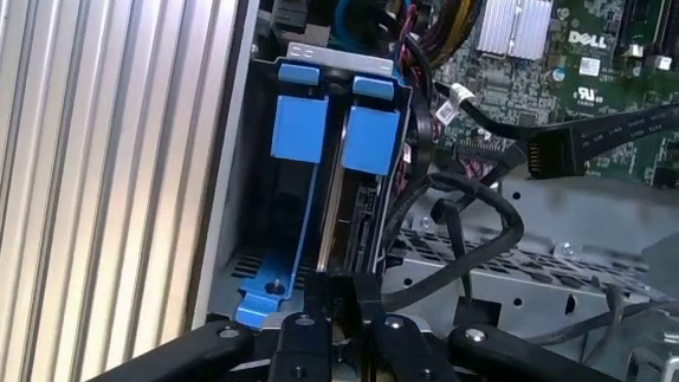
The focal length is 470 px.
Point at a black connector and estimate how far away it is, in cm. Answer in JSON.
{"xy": [554, 150], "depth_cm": 13.3}
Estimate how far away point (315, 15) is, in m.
0.26
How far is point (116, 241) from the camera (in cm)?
35.7
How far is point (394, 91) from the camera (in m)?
0.19
